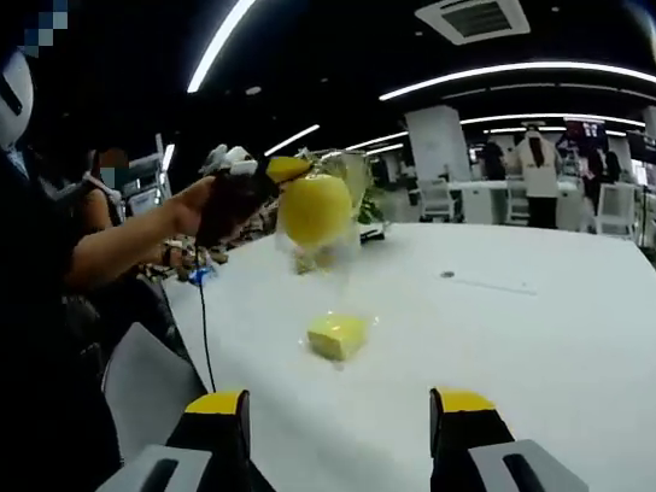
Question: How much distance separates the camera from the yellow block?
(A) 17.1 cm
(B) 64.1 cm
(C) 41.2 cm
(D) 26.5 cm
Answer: (C) 41.2 cm

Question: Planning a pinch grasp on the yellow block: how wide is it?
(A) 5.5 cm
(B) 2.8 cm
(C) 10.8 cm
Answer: (C) 10.8 cm

